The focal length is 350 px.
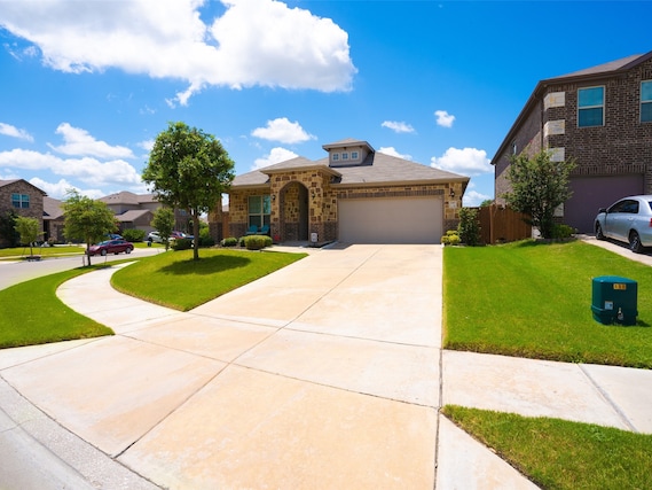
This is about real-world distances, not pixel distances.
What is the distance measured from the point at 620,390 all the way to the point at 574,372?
525 mm

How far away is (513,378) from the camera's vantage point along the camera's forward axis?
4.44 m

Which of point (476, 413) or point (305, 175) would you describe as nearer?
point (476, 413)

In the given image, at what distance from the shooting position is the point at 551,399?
3.90 m

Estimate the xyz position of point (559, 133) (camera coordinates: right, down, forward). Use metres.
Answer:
(10.04, -4.79, 15.53)

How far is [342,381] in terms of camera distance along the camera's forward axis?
4.38m

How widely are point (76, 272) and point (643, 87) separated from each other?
88.0 ft

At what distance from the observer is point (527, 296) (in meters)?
7.75

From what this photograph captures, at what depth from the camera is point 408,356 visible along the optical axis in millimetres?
5121

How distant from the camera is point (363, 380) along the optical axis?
439 cm

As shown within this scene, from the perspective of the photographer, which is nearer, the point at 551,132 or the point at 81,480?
the point at 81,480

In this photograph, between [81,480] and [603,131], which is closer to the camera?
[81,480]

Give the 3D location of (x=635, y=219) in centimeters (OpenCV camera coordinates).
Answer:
(935, -77, 1101)

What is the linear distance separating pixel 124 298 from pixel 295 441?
904cm

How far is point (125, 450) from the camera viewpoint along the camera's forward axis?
10.6 ft

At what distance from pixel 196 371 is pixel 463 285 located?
684cm

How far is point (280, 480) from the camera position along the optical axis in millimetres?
2773

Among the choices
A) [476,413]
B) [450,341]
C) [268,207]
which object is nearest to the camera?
[476,413]

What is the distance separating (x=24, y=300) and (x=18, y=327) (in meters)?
3.82

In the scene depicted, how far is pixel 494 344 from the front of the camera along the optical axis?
538 centimetres

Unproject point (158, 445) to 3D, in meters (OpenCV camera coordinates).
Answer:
(-1.59, 1.91, 3.27)

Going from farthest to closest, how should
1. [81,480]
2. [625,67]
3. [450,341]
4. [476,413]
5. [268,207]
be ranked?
1. [268,207]
2. [625,67]
3. [450,341]
4. [476,413]
5. [81,480]

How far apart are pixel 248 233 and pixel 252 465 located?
19.8 m
